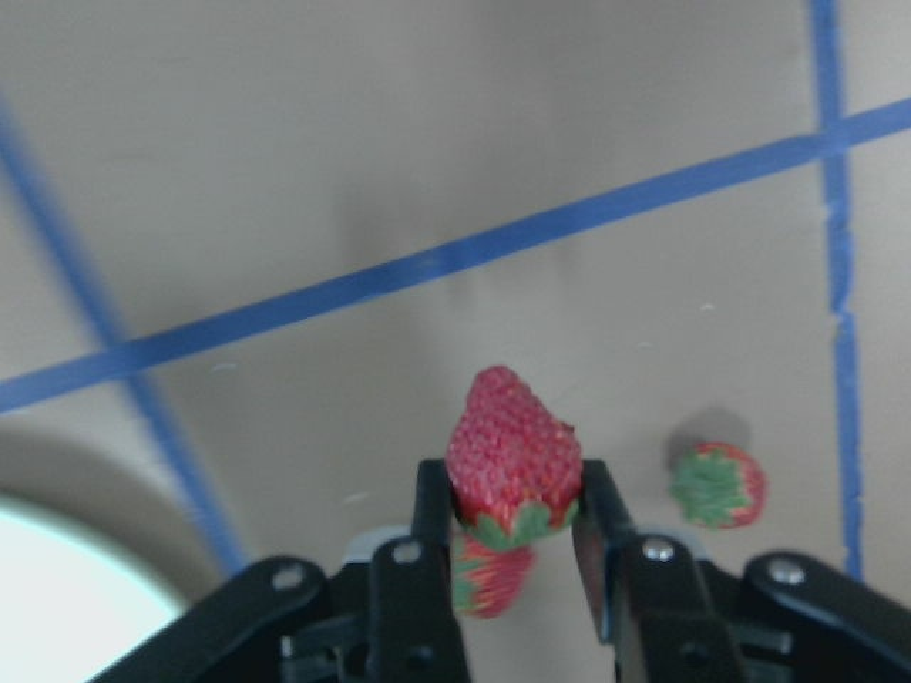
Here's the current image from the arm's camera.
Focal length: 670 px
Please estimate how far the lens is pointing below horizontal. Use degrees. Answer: 66
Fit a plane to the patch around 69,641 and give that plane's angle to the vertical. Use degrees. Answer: 87
